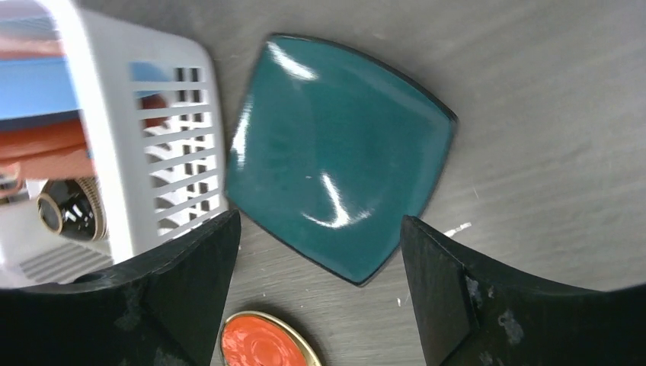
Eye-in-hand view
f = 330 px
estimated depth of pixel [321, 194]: 29.0 cm
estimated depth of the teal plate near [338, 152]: 27.3 cm
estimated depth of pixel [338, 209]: 28.4 cm
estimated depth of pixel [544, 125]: 22.5 cm
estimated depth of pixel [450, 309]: 9.1 cm
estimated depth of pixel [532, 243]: 24.8 cm
